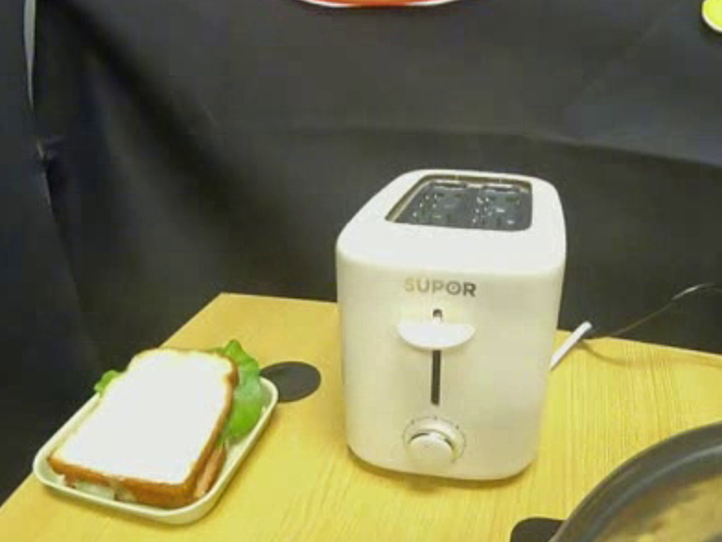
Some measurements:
The white toaster @ (450, 323) closer than the spot at pixel (266, 233)? Return JSON. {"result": true}
Which is nearer in depth, the spot at pixel (168, 124) or the plate @ (144, 511)? Return JSON. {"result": "plate @ (144, 511)"}
Please tell me the depth of the spot at pixel (46, 76) as seen from the camera. Measure in centimetres. Return JSON. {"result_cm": 55.5}
Depth reading at the spot at pixel (290, 161), in centimetres? Return JSON. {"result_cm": 56.9}
The spot at pixel (573, 34) vs the spot at pixel (128, 78), which is nearer the lens? Return JSON. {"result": "spot at pixel (573, 34)"}
